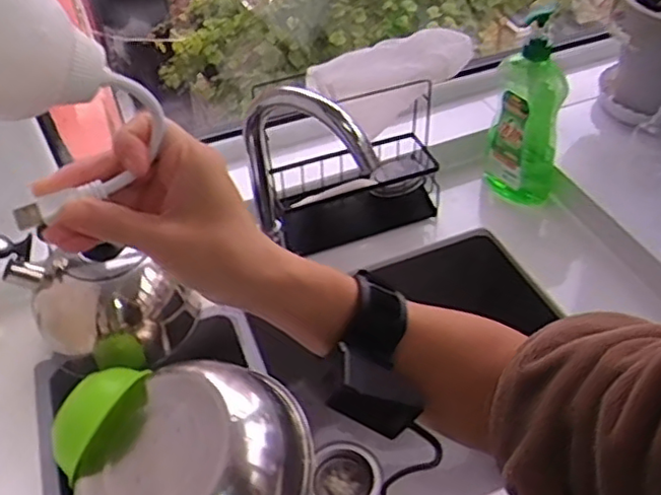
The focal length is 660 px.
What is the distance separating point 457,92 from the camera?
3.501 feet

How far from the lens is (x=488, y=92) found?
1.02 meters

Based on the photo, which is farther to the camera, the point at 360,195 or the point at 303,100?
the point at 360,195

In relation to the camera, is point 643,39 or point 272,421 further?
point 643,39

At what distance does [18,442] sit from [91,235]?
52.2cm

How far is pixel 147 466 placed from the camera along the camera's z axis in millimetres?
650

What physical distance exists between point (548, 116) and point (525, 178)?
9.4 centimetres

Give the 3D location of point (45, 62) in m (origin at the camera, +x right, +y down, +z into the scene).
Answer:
(-0.121, -0.079, 0.278)

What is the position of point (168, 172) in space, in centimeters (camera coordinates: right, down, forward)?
(-8.7, -4.0, 35.0)

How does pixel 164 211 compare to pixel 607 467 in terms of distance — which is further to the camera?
pixel 164 211

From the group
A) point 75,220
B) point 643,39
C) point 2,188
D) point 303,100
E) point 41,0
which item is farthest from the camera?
point 2,188

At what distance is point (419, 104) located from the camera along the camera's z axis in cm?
100.7

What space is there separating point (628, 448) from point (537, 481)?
5.5cm

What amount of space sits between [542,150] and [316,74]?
1.115 feet

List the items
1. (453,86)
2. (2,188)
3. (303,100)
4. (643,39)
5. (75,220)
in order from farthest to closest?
(453,86)
(2,188)
(643,39)
(303,100)
(75,220)

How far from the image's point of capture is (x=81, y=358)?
77.9cm

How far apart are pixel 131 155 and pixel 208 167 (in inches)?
1.56

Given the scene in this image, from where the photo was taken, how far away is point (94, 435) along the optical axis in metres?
0.72

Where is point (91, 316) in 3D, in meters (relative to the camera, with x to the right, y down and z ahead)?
(-0.284, 0.083, 0.779)

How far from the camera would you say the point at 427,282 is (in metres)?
0.97

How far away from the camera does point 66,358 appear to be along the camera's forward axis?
792mm

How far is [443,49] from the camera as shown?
2.579ft
